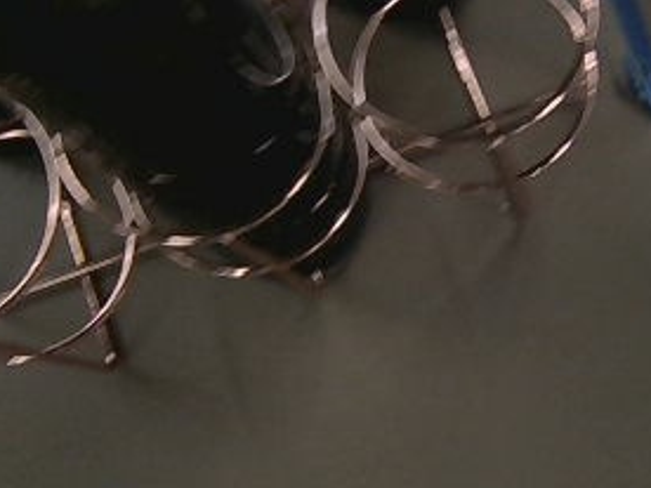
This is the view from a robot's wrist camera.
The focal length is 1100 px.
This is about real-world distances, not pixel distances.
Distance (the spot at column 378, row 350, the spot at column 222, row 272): 7 centimetres.
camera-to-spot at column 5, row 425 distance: 45 centimetres.
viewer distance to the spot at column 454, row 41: 44 centimetres.
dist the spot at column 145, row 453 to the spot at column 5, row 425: 6 centimetres.
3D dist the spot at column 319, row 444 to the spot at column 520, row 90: 16 centimetres.
